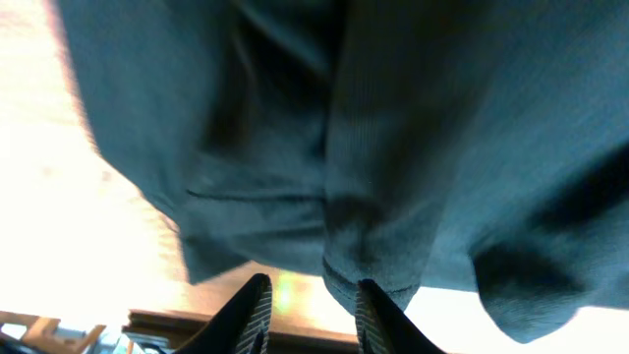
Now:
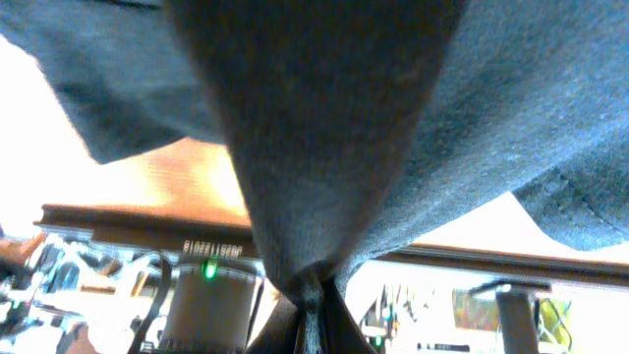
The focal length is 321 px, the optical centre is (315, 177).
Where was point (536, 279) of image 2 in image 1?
out of view
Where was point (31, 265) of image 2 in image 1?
out of view
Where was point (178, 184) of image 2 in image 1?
hidden
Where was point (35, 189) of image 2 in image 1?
[130, 300]
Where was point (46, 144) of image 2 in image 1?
[153, 269]
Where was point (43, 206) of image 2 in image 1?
[129, 313]
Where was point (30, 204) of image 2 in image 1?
[120, 311]
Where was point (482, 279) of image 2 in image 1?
out of view
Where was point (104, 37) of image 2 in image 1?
[218, 215]
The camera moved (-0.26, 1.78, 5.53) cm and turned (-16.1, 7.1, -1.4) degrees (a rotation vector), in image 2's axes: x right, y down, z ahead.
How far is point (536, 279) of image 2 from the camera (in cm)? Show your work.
In image 1: out of view, so can't triangulate
Depth by eye ~ 25.1 cm
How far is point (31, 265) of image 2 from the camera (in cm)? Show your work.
In image 1: out of view, so can't triangulate
Depth by eye ~ 137.9 cm
